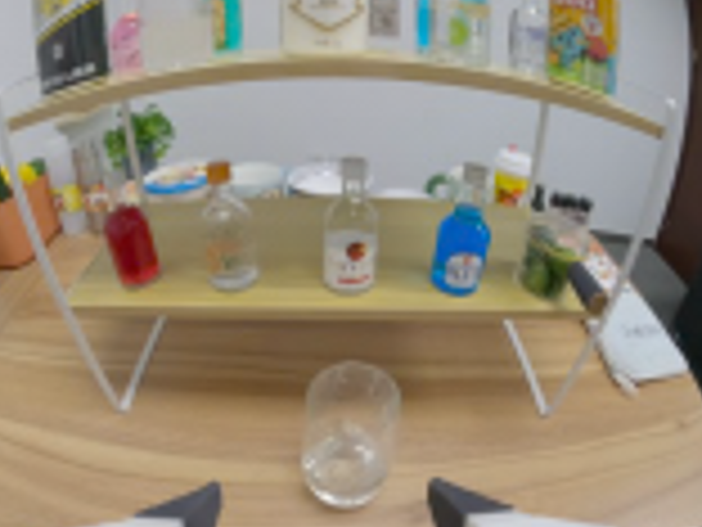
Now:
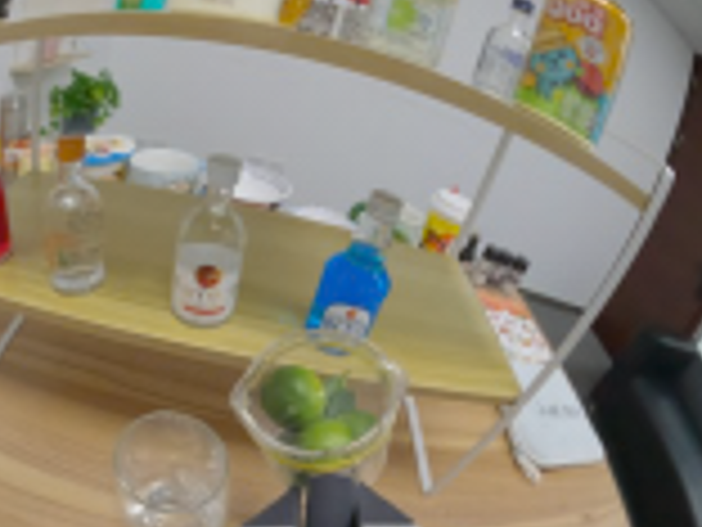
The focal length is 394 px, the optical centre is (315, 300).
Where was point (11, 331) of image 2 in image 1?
[149, 347]
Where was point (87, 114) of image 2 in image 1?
[146, 150]
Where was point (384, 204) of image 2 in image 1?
[473, 172]
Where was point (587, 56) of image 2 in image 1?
[590, 31]
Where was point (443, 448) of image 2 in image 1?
[548, 376]
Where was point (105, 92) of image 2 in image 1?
[158, 126]
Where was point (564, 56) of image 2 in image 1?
[574, 34]
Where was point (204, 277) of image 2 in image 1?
[354, 251]
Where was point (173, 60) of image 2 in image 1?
hidden
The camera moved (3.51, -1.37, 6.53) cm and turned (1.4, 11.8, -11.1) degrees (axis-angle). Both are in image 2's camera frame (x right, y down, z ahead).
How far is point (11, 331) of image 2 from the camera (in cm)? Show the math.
In image 1: (149, 347)
Lens distortion: too large to triangulate
Depth by eye ≈ 34.6 cm
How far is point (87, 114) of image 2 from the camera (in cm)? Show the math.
In image 1: (146, 150)
Lens distortion: too large to triangulate
Depth by eye ≈ 109.6 cm
